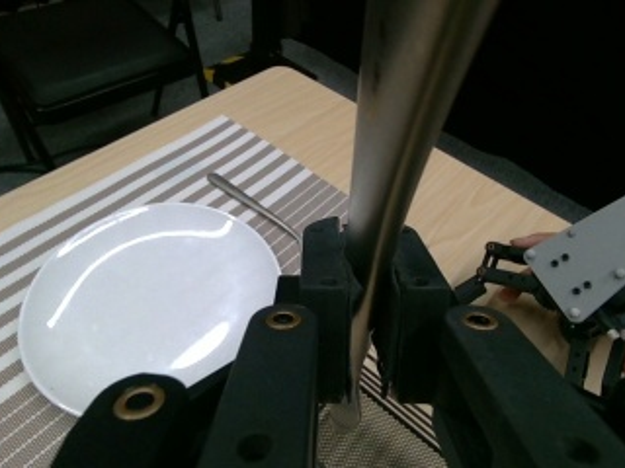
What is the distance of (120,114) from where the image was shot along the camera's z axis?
1.49 metres

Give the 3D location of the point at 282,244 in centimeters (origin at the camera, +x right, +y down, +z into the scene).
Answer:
(-2.9, 1.0, 40.5)

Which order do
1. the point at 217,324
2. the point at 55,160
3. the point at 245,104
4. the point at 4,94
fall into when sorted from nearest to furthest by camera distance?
the point at 217,324 → the point at 245,104 → the point at 4,94 → the point at 55,160

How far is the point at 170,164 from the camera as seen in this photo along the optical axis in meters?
0.46

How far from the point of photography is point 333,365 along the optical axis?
8.1 cm

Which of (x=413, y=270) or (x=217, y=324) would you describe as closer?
(x=413, y=270)

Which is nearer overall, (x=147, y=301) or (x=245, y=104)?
(x=147, y=301)

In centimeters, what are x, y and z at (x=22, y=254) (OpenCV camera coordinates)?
(-25.7, 1.8, 37.9)

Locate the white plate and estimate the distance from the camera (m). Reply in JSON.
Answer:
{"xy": [147, 293], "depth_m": 0.357}

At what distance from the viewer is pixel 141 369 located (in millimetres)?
317

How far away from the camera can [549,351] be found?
1.147 ft

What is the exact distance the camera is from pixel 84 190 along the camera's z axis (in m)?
0.43

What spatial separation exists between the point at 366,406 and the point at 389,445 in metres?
0.03

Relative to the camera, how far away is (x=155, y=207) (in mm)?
399

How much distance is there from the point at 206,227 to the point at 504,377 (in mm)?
363

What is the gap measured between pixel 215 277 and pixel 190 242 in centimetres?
4.6

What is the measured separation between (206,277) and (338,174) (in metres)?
0.19

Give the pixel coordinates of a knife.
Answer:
[401, 125]

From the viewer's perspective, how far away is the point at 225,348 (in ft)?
1.09
